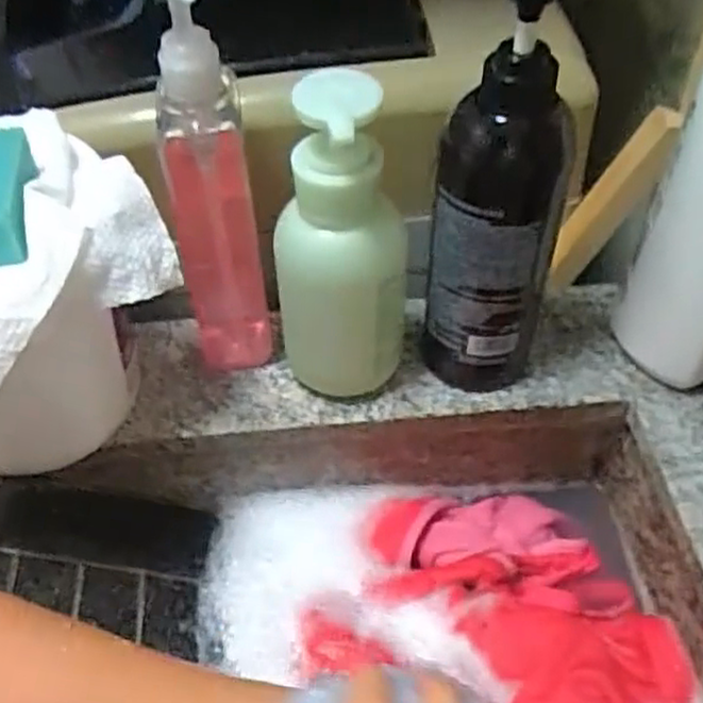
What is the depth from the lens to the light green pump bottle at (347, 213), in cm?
43.8
